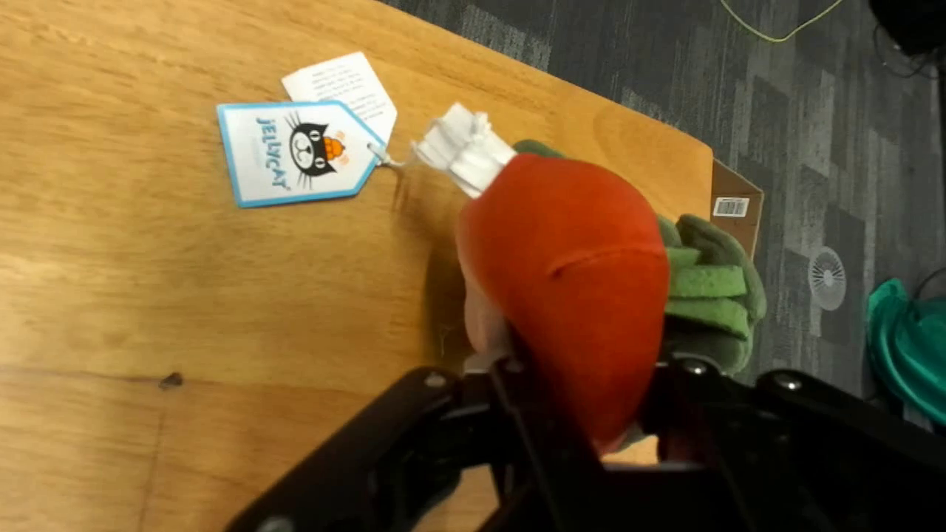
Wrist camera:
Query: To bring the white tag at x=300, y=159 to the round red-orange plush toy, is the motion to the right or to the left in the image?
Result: right
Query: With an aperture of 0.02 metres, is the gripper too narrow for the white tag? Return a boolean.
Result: true
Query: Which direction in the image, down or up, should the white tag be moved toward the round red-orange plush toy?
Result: down
